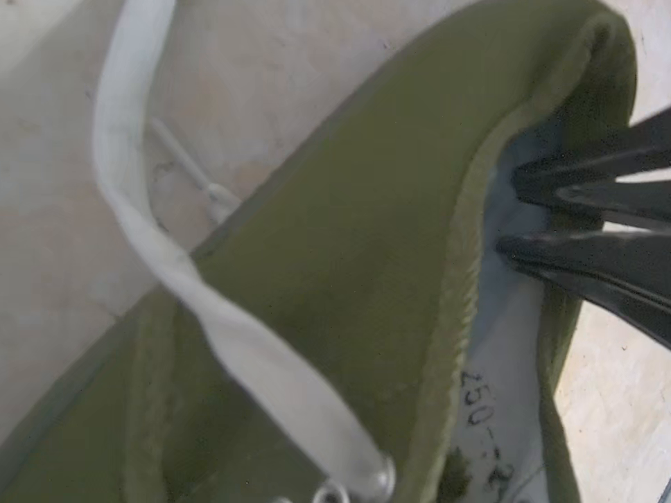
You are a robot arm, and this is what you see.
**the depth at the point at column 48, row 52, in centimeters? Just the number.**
10.5

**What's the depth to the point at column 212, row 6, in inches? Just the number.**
4.7

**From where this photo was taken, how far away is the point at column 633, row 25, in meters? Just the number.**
0.200

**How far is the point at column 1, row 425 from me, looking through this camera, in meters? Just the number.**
0.112

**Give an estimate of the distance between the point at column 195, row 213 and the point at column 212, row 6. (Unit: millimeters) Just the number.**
47

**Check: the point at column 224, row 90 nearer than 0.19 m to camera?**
Yes

